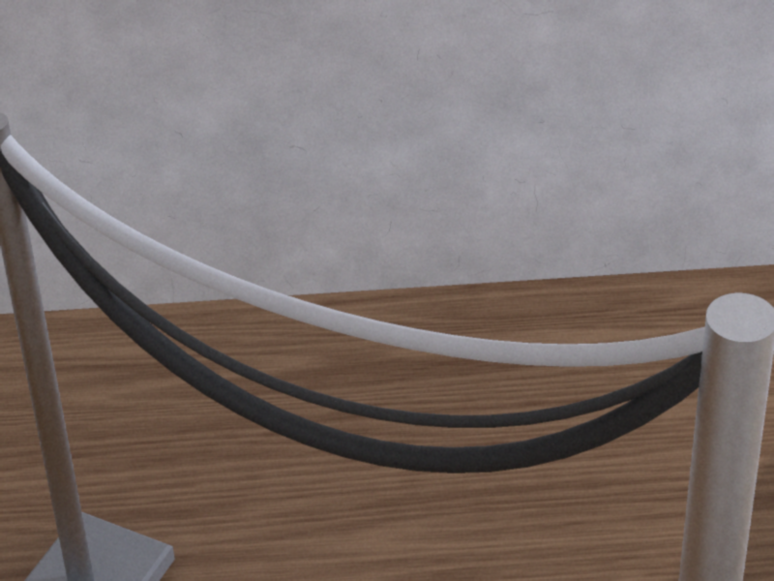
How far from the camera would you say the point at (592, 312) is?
1.32 m

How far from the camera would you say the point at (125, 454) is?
1.24 m

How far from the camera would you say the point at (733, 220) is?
1.55 m

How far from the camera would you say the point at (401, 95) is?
1.45 m

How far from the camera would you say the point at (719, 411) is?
0.83 m

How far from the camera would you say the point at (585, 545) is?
1.18 m

